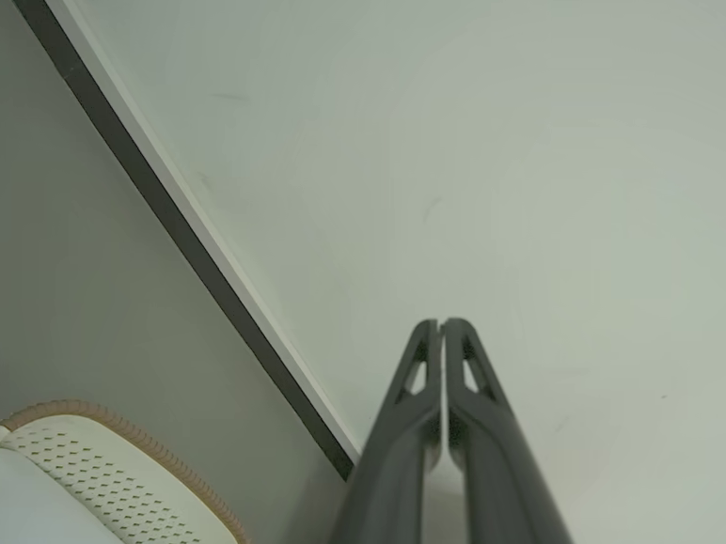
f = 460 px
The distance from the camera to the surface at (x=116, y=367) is 581mm.
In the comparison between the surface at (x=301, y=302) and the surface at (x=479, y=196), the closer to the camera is the surface at (x=479, y=196).
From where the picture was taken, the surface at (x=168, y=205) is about 684mm away.
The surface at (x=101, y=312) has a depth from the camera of 586mm.
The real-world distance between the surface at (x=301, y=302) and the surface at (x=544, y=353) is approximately 373mm.
